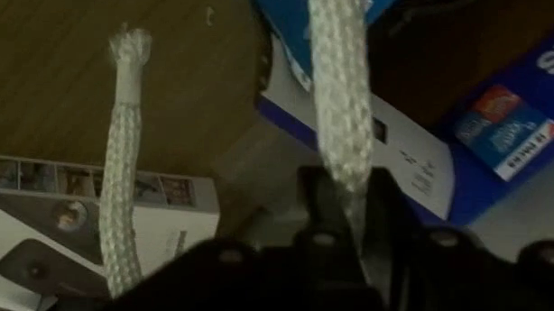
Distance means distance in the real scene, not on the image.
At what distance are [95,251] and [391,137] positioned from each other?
310 mm

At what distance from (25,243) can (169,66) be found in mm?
198

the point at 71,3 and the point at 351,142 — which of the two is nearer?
the point at 351,142

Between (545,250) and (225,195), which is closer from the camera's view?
(545,250)

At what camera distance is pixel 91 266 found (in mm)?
582

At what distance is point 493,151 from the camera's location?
419 millimetres

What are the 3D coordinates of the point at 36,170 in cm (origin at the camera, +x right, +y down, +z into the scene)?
(-21.3, 1.4, 57.2)

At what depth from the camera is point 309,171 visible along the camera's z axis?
0.166 meters

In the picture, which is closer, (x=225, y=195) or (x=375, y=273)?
(x=375, y=273)

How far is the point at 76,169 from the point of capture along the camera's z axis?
58.8cm

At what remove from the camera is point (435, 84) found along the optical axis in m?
0.519

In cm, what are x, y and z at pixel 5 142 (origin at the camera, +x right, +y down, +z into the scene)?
(-24.4, -1.1, 57.9)

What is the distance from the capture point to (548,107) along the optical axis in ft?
1.345

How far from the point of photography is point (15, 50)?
53.5 centimetres

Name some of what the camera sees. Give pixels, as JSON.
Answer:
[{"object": "rope", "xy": [337, 9]}]

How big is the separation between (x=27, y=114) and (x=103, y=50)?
92mm

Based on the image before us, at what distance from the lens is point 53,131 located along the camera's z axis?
0.581 m

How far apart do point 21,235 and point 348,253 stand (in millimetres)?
491
